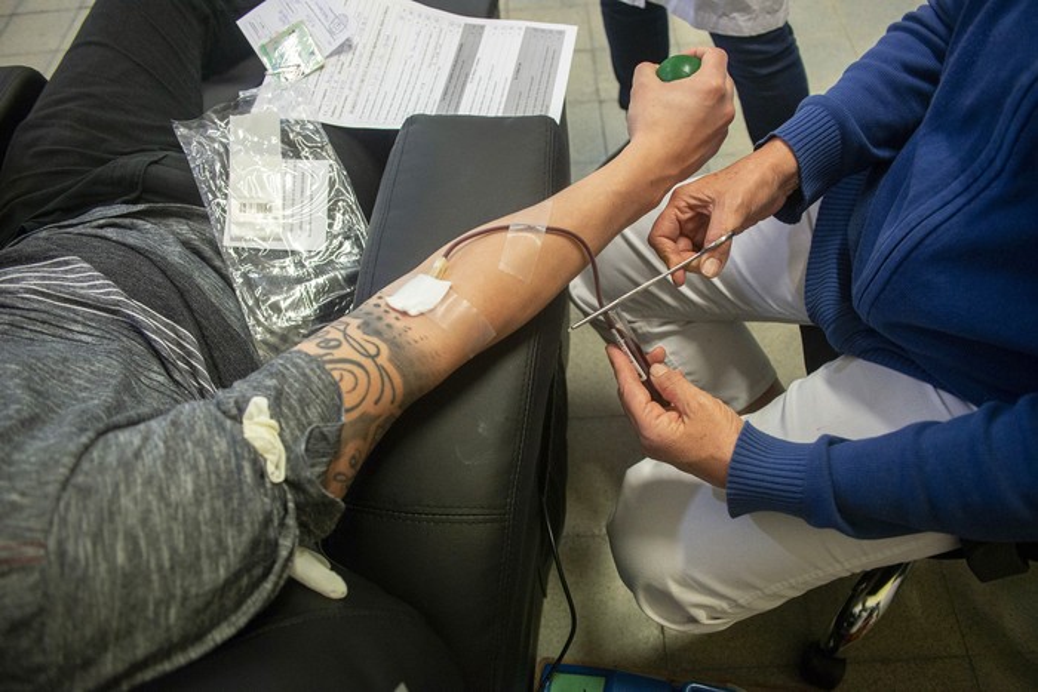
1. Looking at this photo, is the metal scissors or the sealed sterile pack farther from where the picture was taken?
The sealed sterile pack.
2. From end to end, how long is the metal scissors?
Approx. 149 millimetres.
